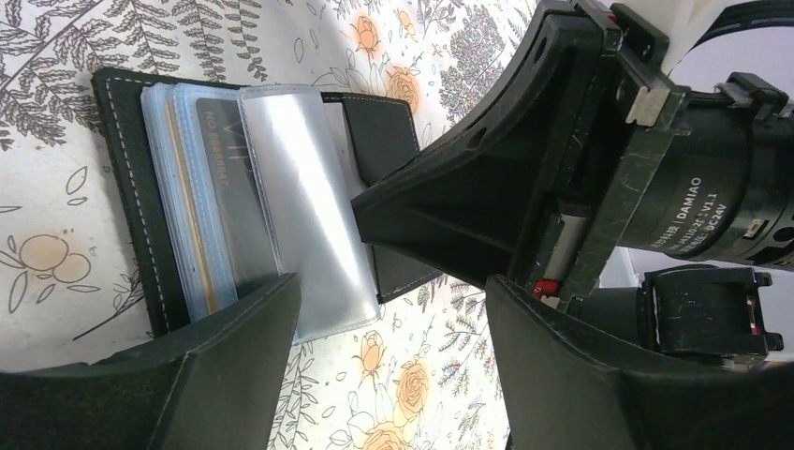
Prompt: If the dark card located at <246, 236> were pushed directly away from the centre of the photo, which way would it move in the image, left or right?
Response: Left.

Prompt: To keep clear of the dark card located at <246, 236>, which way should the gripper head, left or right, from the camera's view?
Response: Right.

